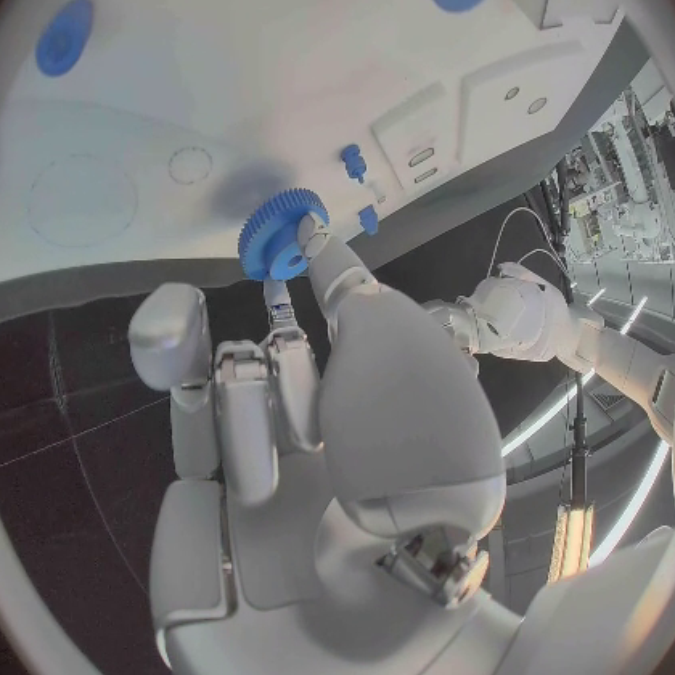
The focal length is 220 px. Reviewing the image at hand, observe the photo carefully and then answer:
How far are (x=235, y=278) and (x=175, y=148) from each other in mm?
212

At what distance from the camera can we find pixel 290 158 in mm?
112

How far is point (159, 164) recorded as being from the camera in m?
0.068

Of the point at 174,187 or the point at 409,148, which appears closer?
the point at 174,187

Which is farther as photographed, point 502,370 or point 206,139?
point 502,370

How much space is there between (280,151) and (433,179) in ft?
0.567

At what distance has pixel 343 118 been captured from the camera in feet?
0.313

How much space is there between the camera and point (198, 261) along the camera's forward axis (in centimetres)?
17.5

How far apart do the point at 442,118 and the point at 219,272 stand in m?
0.248

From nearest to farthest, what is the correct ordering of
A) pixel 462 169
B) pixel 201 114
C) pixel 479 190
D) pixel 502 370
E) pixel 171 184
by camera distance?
1. pixel 201 114
2. pixel 171 184
3. pixel 462 169
4. pixel 479 190
5. pixel 502 370

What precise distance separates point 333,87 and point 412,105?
5.5cm

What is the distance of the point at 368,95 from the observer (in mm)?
85

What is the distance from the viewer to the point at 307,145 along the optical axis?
107 millimetres

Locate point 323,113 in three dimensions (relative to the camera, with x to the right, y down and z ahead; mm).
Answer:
(-7, -92, 87)

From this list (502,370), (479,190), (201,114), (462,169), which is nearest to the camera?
(201,114)

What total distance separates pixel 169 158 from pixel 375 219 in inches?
7.96

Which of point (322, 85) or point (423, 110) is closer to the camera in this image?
point (322, 85)

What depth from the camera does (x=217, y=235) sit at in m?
0.153

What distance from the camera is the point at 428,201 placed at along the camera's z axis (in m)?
0.281

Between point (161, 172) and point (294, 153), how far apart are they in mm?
76

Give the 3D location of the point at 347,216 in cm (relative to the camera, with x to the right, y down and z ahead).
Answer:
(1.2, -11.1, 23.0)

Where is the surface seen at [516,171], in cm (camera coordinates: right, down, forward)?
(30.8, -22.1, 24.8)

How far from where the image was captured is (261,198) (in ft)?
0.448
